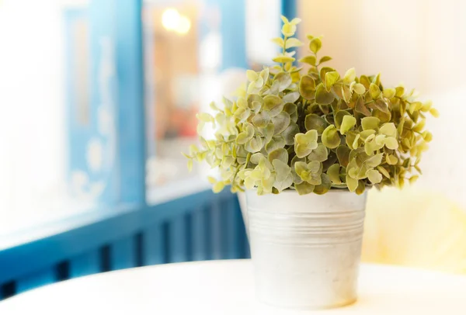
Prompt: Looking at the artificial plant at pixel (313, 129), how wide is it?
Response: Roughly 24.1cm

Prompt: Set the gripper width for the white metal bucket at pixel (305, 247): how wide is it?
Response: Roughly 12.2cm

